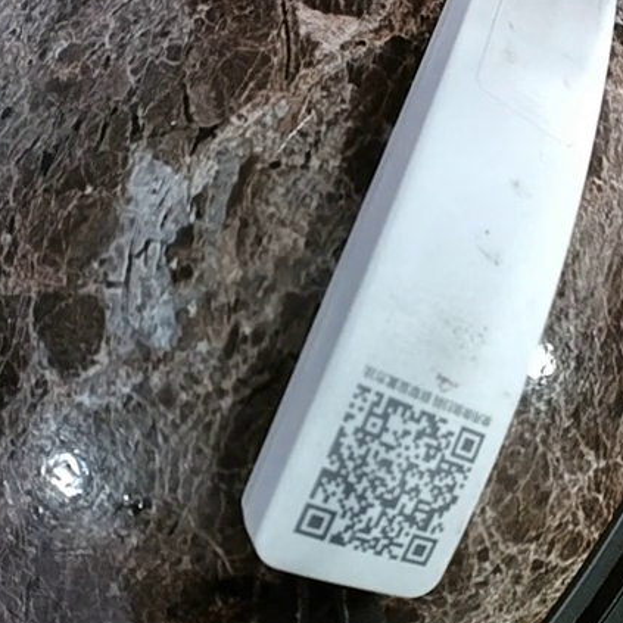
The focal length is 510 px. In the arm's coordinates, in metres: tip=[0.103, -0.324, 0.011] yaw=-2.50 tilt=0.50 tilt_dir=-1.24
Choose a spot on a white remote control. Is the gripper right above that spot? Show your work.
White remote control: at (395, 414)
Spot straight below the gripper: (322, 579)
Offset right in the picture ≈ 0.009 m
Offset up in the picture ≈ 0.037 m
Picture right, in the arm's axes = (cos(yaw), sin(yaw)) = (cos(-2.50), sin(-2.50)) = (-0.801, -0.598)
Picture up, in the arm's axes = (-sin(yaw), cos(yaw)) = (0.598, -0.801)
Move = offset right × picture right + offset up × picture up = 0.009 × (-0.801, -0.598) + 0.037 × (0.598, -0.801) = (0.015, -0.035) m
Goal = tip + move = (0.103, -0.324) + (0.015, -0.035) = (0.118, -0.359) m
Distance to move = √(0.015² + (-0.035)²) = 0.038 m
Lined up (within 0.02 m)? 0.038 ≥ 0.02, so no
